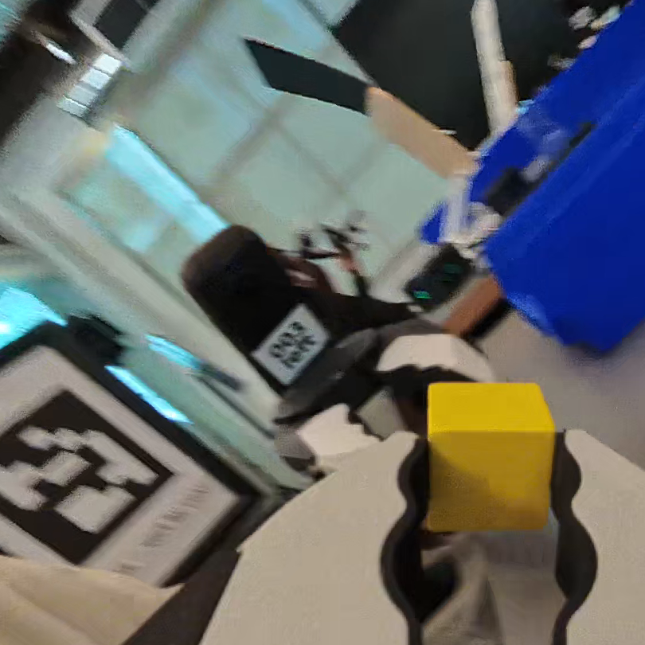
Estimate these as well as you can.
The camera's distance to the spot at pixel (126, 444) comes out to 79.2 centimetres.
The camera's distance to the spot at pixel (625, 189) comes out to 42.4 centimetres.
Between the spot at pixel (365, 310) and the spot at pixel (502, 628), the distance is 96.0 centimetres.
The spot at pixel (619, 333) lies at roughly 44.5 centimetres from the camera.
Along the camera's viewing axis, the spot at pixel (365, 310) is 123.3 centimetres out.
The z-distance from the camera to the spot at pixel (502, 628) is 28.7 centimetres.
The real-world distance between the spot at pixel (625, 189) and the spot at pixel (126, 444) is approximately 60.0 centimetres.
